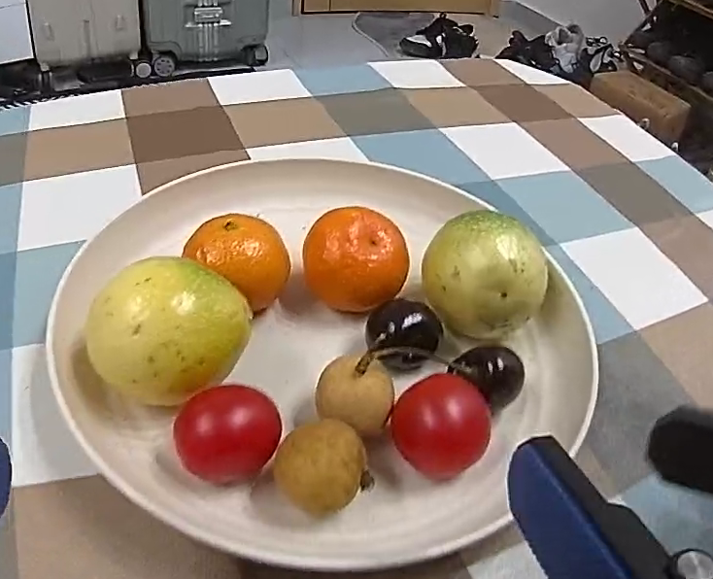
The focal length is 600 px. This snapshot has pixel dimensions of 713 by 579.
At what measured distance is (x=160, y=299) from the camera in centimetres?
19.8

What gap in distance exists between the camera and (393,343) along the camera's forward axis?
0.802ft

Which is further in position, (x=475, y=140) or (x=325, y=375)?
(x=475, y=140)

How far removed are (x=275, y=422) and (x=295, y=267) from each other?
113 millimetres

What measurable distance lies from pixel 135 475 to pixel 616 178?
1.321 ft

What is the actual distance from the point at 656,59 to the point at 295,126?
1868 mm

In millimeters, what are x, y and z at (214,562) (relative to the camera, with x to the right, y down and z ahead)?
(-46, 95, 188)

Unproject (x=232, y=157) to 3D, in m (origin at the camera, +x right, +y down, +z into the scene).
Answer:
(-0.082, -0.089, 0.391)

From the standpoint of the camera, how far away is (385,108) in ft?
1.55

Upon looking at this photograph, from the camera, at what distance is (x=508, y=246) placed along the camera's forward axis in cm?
24.5

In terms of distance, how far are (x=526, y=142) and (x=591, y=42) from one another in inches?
84.41

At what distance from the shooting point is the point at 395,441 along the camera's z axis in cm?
21.5

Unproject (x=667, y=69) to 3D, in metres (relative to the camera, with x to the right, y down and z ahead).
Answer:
(1.074, -0.707, 1.718)

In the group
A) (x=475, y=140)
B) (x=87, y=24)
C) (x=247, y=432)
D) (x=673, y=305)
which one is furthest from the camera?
(x=87, y=24)

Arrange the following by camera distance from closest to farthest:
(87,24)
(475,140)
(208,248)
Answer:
(208,248) < (475,140) < (87,24)

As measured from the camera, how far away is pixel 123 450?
0.20m

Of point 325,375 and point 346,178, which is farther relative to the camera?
point 346,178

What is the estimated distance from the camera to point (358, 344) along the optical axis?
0.27 metres

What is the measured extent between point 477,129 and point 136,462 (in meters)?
0.37

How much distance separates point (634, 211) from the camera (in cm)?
40.1

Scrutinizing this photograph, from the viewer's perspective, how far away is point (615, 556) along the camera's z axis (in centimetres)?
7.5

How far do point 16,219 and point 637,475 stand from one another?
0.36 metres

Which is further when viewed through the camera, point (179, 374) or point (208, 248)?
point (208, 248)
